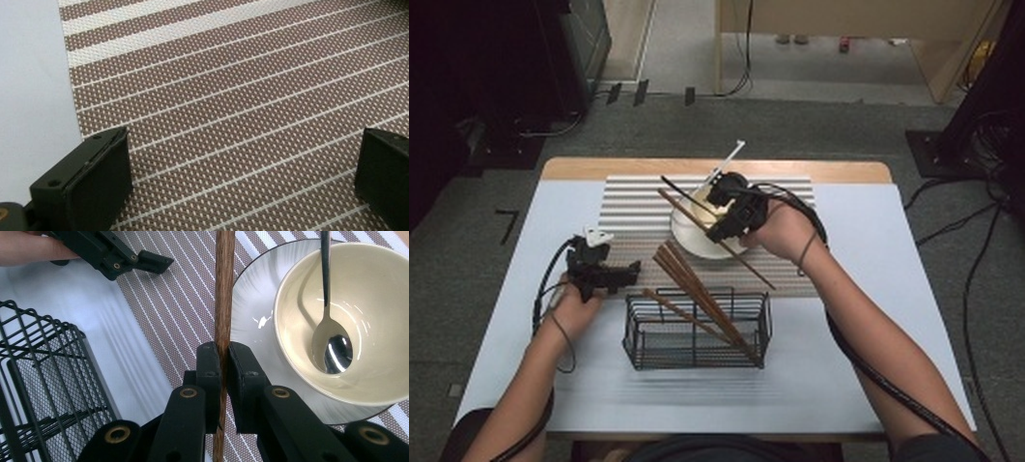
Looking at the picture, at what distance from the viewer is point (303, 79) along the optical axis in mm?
122

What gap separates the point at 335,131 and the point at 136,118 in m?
0.08

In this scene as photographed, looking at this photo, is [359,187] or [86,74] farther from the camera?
[86,74]

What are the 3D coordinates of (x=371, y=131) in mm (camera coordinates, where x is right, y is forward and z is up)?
(49, 77, -5)

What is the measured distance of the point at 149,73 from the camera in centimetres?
12.8

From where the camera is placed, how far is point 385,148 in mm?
70

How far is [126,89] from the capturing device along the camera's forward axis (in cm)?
12.4

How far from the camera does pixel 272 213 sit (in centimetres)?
9.4

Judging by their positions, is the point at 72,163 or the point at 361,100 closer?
the point at 72,163

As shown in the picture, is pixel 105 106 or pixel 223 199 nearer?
pixel 223 199

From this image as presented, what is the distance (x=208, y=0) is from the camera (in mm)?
152

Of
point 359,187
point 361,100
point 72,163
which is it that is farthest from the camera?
point 361,100

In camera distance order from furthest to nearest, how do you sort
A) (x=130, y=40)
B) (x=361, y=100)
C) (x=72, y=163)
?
(x=130, y=40) > (x=361, y=100) > (x=72, y=163)

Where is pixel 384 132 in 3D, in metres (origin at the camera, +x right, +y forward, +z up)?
(0.053, 0.076, -0.005)

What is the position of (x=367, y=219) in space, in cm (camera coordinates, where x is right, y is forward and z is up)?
(5.7, 9.0, -3.6)

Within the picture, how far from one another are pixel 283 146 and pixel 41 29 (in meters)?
0.14

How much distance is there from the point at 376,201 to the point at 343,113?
0.04 m

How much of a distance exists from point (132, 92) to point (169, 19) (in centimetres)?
4.8

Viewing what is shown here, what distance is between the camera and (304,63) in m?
0.13

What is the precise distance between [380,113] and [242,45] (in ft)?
0.23

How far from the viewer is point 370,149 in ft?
0.25

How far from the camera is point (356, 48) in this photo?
130 mm

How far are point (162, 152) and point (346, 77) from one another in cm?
8.8
